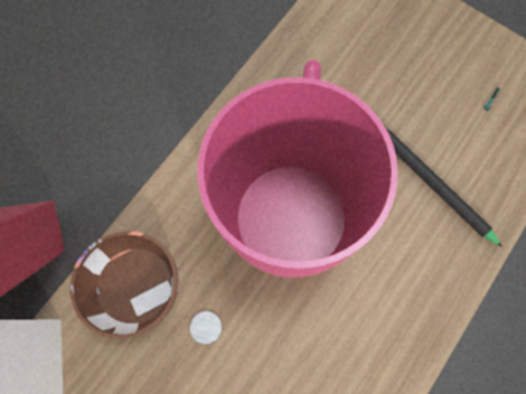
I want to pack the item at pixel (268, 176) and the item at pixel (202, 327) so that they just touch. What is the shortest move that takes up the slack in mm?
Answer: 43
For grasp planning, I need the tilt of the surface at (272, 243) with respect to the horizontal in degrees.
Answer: 0
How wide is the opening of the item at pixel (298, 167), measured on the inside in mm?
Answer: 89
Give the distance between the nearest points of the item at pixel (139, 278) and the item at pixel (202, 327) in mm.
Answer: 17
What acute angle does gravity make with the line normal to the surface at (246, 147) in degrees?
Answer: 87
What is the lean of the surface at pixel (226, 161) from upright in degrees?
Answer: 2
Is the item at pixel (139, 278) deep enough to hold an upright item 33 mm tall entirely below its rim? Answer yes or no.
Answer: No.
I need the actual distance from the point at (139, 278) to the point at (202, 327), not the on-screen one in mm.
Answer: 54
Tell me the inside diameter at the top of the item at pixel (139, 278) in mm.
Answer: 62
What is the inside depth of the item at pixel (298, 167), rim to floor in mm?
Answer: 110
